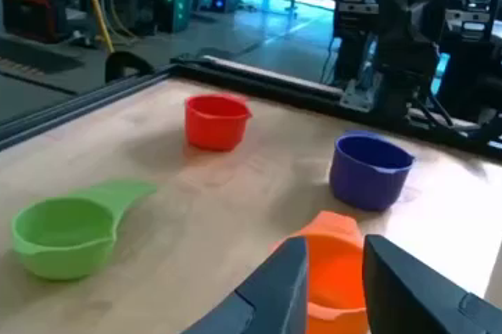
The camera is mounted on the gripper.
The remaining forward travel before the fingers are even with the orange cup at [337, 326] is 11.8cm.
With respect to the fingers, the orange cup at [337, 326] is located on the right.
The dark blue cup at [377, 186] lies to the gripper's right.
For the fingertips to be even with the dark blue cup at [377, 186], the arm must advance 32.3cm.
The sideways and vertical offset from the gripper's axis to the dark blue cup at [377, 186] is 7.2cm right and 9.9cm down.
